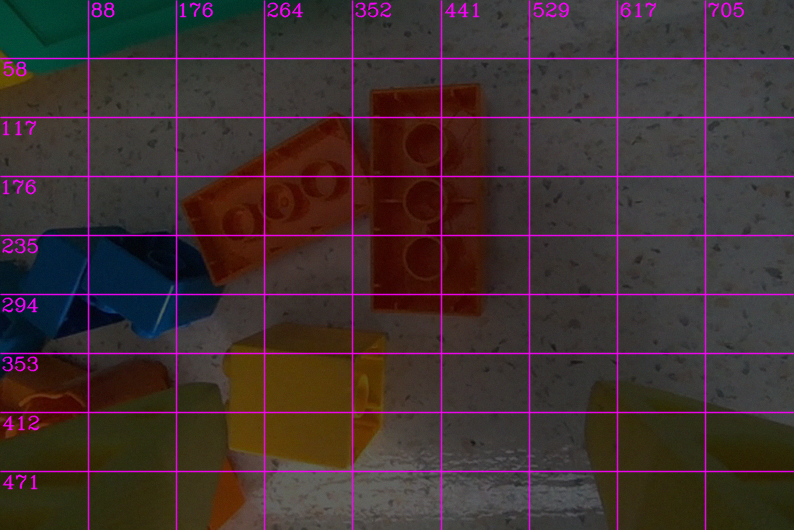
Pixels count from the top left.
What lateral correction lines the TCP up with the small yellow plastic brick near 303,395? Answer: 0.028 m to the left
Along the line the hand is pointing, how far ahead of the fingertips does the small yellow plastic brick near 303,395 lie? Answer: 0.046 m
